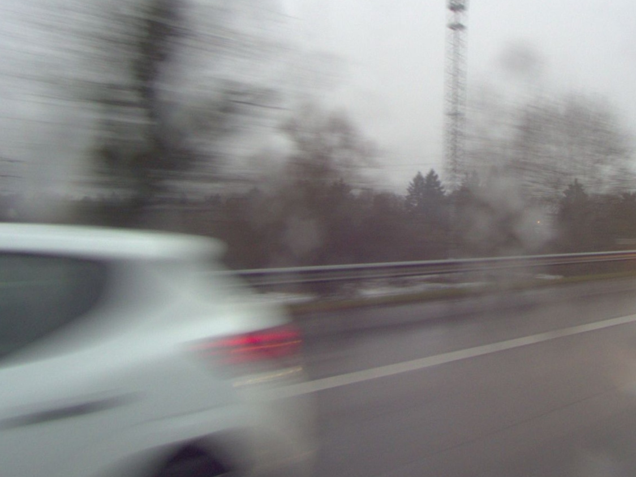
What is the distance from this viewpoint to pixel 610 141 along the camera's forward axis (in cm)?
2411

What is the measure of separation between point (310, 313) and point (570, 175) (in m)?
18.6

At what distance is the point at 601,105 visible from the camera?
22935 millimetres

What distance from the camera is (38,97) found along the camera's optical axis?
11178mm

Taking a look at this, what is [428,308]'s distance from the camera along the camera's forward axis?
1001 cm

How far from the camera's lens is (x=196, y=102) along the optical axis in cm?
1267

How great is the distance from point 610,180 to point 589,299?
653 inches

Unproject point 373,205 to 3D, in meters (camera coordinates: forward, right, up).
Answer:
(16.16, 1.63, 0.92)

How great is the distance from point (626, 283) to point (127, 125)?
12.4 metres

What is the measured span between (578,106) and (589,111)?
192 cm

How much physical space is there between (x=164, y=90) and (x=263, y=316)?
591 cm

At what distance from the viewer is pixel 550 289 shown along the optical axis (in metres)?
12.3

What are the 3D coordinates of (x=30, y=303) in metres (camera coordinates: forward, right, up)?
(2.16, -1.00, -0.22)

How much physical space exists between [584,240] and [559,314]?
16585 millimetres

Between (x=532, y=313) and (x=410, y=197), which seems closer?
(x=532, y=313)

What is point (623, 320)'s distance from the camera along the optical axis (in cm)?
830

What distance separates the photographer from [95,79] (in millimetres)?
12208

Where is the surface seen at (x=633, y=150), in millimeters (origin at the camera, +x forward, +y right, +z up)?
(23876, 14416, 3883)

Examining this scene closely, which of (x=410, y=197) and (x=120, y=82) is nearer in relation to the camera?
(x=120, y=82)

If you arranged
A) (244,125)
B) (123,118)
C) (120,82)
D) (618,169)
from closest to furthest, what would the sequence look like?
(120,82)
(123,118)
(244,125)
(618,169)

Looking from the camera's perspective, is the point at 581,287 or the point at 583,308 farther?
the point at 581,287

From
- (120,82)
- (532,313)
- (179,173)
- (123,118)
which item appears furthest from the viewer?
(179,173)

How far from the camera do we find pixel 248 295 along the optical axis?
1517 cm
